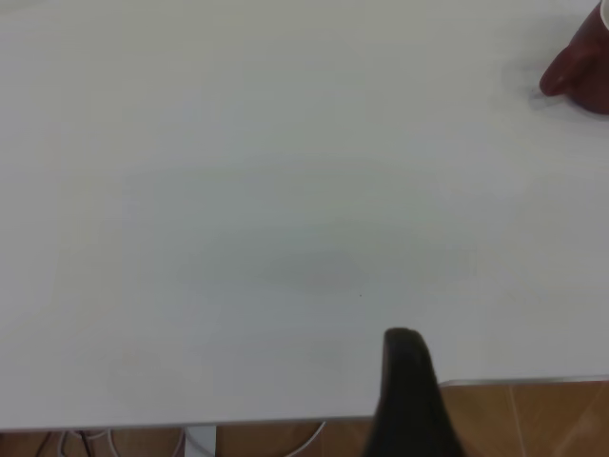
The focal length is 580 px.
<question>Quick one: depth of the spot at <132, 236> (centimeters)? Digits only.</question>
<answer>50.2</answer>
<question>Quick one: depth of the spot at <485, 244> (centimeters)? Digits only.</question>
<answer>49.4</answer>
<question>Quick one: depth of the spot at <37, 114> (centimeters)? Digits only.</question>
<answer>56.3</answer>
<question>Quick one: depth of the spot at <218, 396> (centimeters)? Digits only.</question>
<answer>44.0</answer>
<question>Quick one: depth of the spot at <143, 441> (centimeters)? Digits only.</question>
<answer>115.0</answer>
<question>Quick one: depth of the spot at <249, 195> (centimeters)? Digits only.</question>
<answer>51.9</answer>
